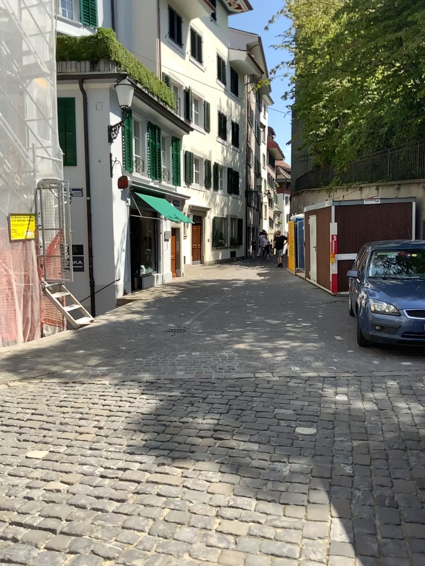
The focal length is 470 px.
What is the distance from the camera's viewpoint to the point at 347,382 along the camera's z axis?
16.4ft

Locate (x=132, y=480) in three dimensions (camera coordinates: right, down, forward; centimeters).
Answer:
(-52, 129, 305)

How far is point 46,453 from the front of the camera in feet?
11.5

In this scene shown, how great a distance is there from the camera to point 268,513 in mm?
2664

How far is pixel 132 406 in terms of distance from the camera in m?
4.46

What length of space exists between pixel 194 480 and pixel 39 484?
1000 mm

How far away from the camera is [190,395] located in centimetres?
472

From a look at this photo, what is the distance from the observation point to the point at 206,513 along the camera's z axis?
2666mm

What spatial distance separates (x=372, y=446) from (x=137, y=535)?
188 cm

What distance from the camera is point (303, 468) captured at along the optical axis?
3168 millimetres

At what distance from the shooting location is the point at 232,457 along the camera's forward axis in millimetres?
3354

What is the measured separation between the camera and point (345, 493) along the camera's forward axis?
2.86 m

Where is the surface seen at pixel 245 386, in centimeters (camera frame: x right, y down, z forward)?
(34, 111, 495)

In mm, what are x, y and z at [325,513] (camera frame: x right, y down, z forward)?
(631, 1307, 2654)
